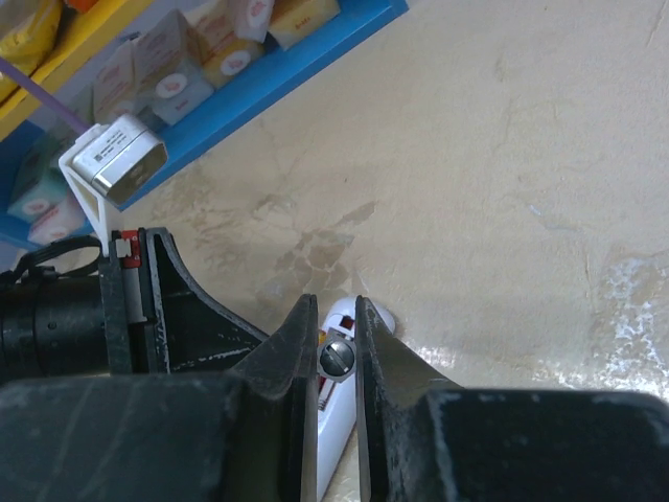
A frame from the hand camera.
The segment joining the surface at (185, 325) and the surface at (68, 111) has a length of 14.7 centimeters.
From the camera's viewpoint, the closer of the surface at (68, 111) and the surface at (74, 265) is the surface at (68, 111).
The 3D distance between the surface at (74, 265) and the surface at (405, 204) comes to 42.0 centimeters.
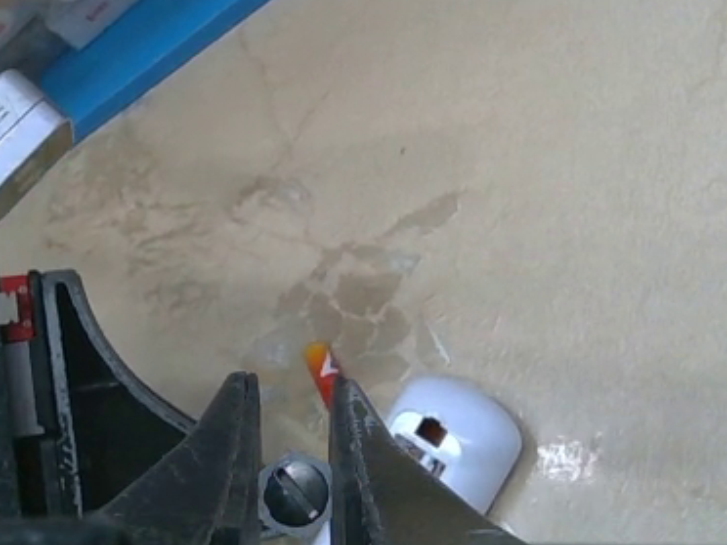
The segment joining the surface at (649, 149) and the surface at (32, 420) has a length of 21.8 centimeters.
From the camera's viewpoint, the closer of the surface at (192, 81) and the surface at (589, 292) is the surface at (589, 292).
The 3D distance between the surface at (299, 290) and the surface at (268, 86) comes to 11.9 centimeters.
